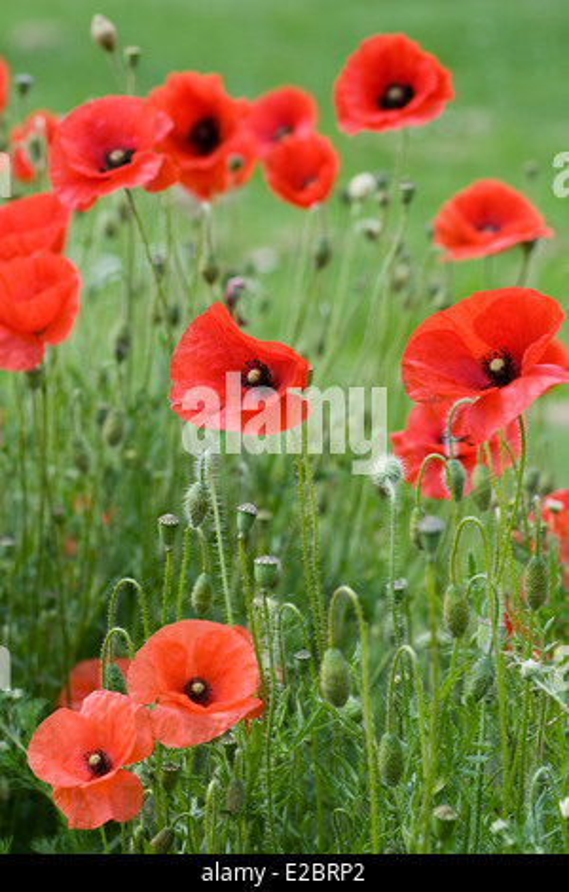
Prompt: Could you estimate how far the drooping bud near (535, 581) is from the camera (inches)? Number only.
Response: 34.6

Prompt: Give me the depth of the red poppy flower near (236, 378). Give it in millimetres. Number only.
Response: 901

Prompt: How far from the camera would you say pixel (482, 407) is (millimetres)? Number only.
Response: 859

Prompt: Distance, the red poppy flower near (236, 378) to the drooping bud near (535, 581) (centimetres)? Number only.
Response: 15.8

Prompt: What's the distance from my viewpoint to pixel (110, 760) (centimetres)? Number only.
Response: 86.4

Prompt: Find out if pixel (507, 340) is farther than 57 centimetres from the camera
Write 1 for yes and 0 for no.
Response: 1

